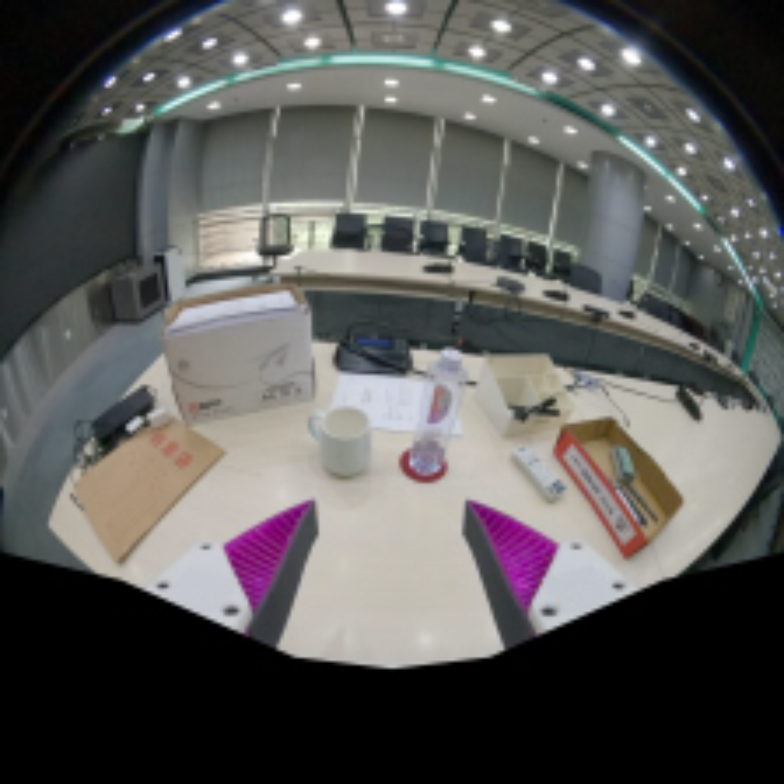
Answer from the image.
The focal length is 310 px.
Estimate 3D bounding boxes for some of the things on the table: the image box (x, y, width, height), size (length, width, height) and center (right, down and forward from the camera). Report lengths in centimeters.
white mug: [308, 406, 63, 70]; [9.9, 9.2, 10.0]; [-9.0, 9.1, 52.3] cm

